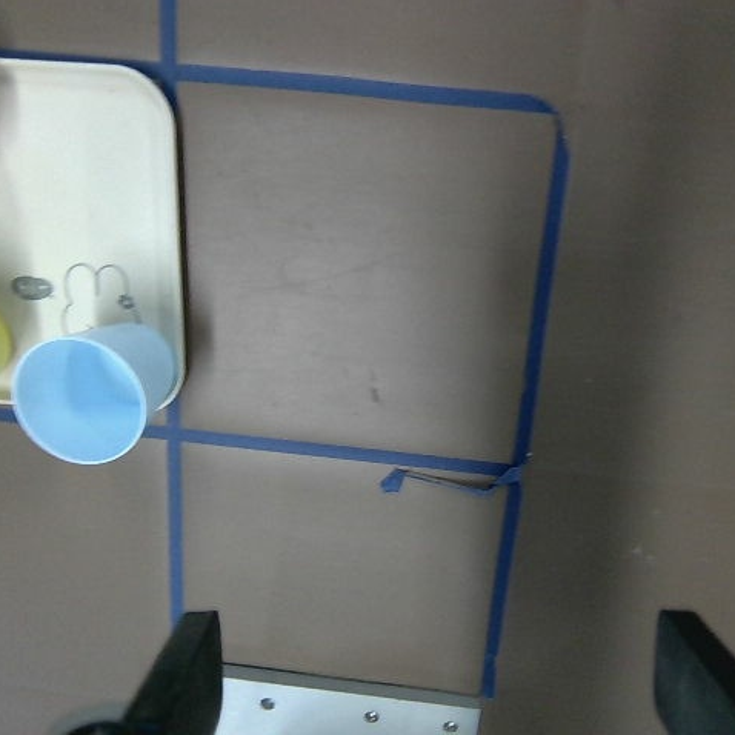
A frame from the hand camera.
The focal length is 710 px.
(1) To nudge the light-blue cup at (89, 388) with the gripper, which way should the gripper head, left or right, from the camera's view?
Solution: Left
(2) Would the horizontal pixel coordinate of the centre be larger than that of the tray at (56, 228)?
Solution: Yes
